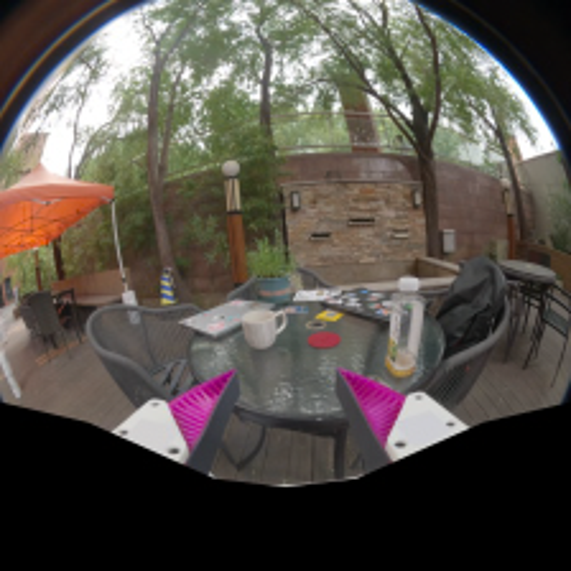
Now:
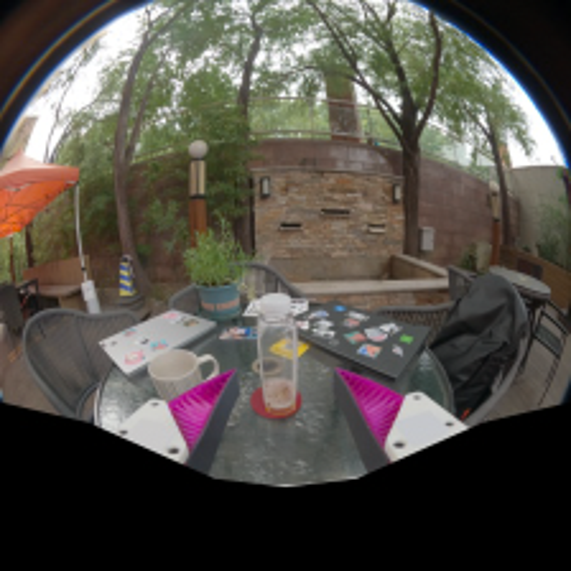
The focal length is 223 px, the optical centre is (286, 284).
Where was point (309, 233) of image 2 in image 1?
[338, 241]
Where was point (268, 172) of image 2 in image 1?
[297, 186]
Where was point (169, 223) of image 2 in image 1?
[209, 236]
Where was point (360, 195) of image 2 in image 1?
[383, 202]
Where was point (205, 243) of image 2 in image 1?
[264, 247]
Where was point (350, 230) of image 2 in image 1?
[376, 237]
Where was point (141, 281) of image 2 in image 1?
[181, 291]
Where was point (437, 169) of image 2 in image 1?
[452, 171]
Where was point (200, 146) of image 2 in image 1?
[232, 165]
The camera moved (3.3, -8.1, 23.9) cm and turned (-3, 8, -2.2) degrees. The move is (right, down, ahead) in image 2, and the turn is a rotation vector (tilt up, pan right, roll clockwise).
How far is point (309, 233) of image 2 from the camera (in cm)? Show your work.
Same point in image 1: (338, 241)
Lens distortion: small
Without the rotation = (338, 241) rotated by (3, -8, 2.2) degrees = (308, 231)
Shift in y = 231 − 233 = -2 px, too small to triangulate
Depth ≈ 310.5 cm
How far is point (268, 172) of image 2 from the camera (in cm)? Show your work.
Same point in image 1: (297, 186)
Lens distortion: too large to triangulate
Depth ≈ 277.1 cm
